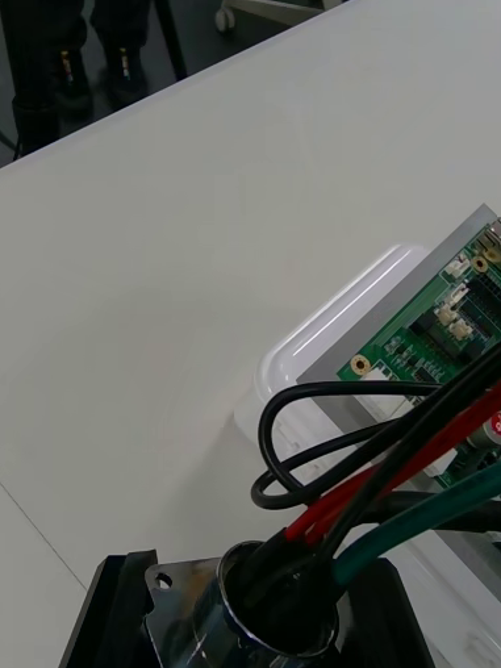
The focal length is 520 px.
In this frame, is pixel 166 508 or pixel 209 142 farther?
pixel 209 142

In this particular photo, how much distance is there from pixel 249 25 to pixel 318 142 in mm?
1258

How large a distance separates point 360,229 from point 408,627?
0.398 metres

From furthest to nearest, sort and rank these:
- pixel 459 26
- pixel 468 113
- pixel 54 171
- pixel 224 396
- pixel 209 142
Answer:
pixel 459 26, pixel 468 113, pixel 209 142, pixel 54 171, pixel 224 396

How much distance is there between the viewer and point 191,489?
0.334 meters

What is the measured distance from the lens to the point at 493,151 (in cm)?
51.8

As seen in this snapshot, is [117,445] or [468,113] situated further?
[468,113]

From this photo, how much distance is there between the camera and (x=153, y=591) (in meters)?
0.093

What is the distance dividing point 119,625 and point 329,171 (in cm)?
43.6

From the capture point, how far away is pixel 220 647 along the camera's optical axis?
8.3cm

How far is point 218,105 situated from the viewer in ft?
1.521

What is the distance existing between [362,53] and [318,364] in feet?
1.448

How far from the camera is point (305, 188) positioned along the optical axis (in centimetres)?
44.8

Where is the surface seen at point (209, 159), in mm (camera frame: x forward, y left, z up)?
(438, 34, 147)

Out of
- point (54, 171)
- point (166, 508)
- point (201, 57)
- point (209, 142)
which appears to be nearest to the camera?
point (166, 508)

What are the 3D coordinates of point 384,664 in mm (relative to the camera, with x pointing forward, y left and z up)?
(72, -19, -47)

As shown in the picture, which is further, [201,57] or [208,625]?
[201,57]

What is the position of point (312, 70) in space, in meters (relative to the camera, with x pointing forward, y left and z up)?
(0.507, -0.061, 0.260)

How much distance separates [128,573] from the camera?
3.56 inches

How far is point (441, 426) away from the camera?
0.247ft

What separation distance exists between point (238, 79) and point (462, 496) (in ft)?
1.593

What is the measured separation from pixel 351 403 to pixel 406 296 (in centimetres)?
6.5

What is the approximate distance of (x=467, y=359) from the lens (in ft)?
0.781
